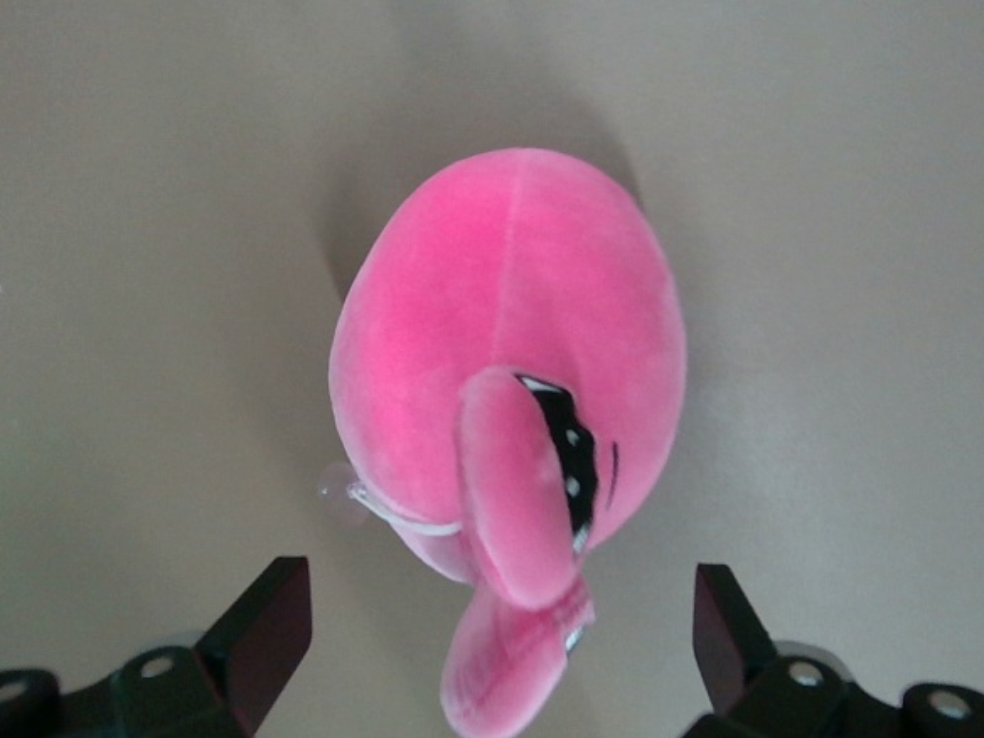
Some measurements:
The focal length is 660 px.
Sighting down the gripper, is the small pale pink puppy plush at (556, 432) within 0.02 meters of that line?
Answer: no
